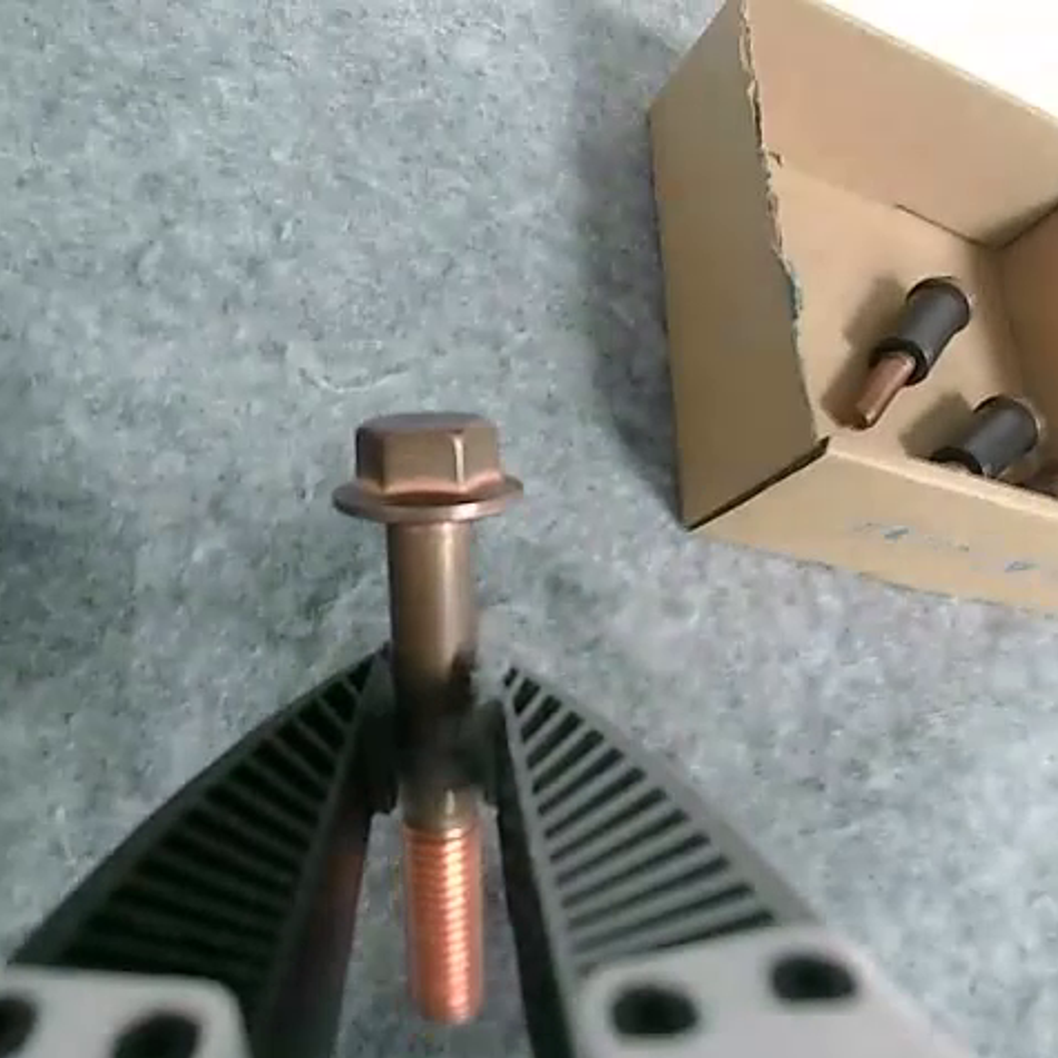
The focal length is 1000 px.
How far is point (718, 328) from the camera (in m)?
0.253
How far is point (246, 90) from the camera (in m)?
0.248
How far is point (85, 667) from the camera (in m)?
0.178
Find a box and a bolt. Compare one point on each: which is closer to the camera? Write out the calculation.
Box: at (738, 335), depth: about 24.4 cm
Bolt: at (428, 580), depth: about 10.9 cm
Depths: 10.9 < 24.4
Closer to the camera: bolt
